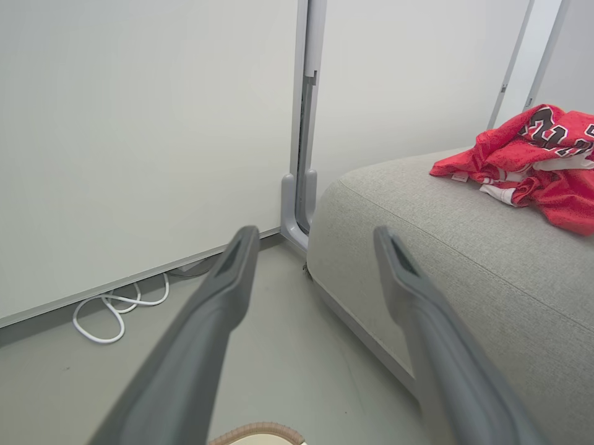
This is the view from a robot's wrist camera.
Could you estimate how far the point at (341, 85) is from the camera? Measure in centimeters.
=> About 78.3 cm.
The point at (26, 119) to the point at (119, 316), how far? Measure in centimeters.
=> About 42.6 cm.
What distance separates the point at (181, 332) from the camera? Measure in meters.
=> About 0.068 m.
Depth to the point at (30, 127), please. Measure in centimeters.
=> About 48.7 cm.
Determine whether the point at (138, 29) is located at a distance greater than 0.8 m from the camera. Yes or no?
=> No.
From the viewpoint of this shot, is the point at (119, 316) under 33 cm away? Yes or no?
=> No.
